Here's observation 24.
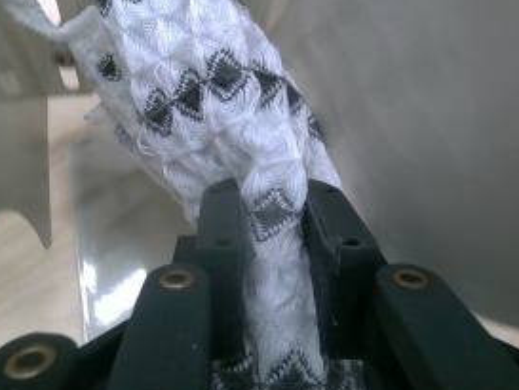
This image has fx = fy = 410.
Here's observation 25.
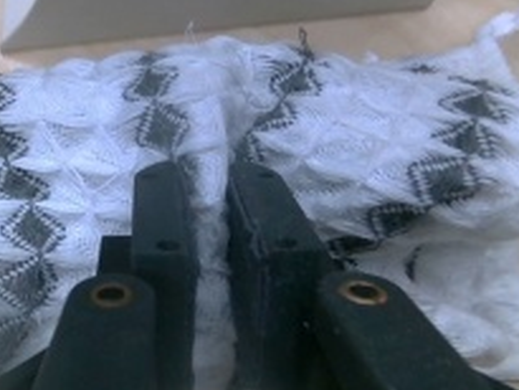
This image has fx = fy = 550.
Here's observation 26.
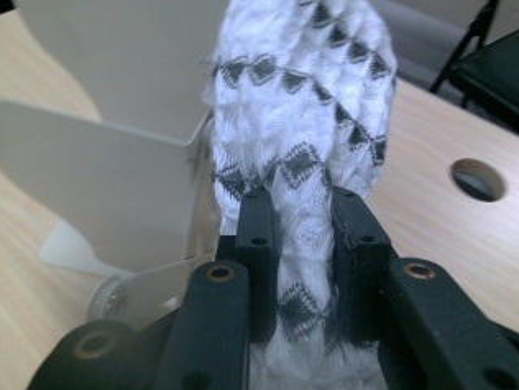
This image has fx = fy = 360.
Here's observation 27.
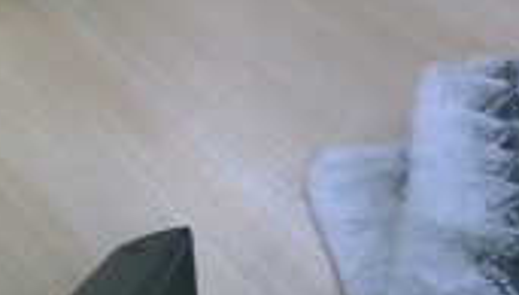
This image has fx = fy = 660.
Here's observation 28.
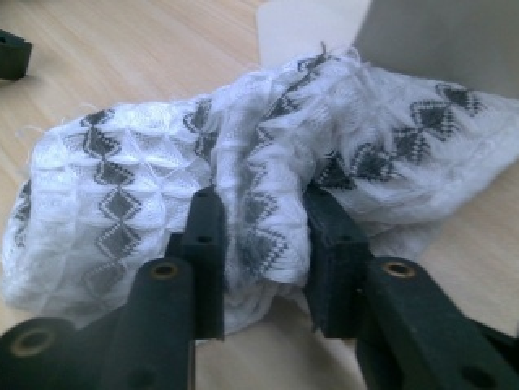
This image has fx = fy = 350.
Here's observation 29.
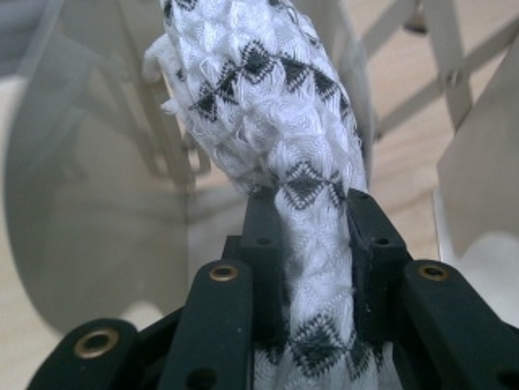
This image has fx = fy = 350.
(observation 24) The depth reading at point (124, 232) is 18 centimetres.
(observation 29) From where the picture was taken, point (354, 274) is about 8 centimetres away.
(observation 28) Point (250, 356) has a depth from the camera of 10 centimetres.
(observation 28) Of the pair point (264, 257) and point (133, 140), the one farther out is point (133, 140).
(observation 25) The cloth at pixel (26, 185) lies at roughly 10 centimetres from the camera.
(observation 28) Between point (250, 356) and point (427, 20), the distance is 11 centimetres.
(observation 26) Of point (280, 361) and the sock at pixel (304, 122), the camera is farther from the sock at pixel (304, 122).
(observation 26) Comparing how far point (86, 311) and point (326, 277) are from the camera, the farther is point (86, 311).
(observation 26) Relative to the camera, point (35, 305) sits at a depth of 24 centimetres.
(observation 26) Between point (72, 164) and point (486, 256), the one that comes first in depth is point (72, 164).
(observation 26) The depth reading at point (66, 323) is 23 centimetres.
